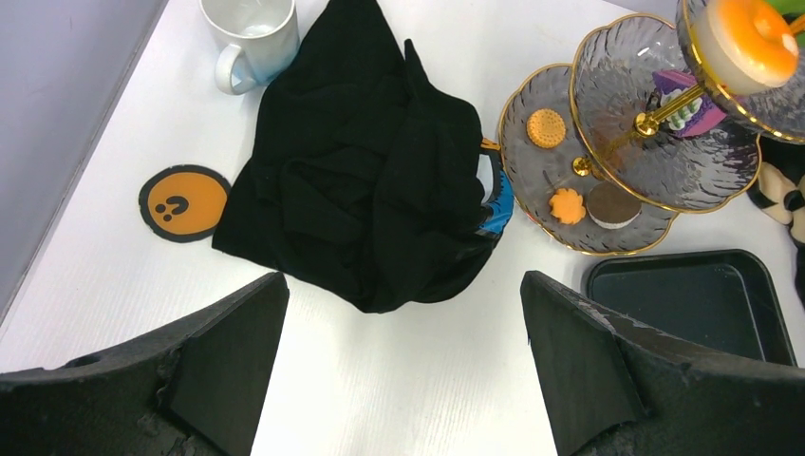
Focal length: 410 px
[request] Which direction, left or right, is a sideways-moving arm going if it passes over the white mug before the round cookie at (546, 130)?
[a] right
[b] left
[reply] a
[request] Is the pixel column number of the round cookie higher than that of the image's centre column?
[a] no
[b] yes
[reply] b
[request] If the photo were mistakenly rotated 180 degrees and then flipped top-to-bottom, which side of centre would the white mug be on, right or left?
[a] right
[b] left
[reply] a
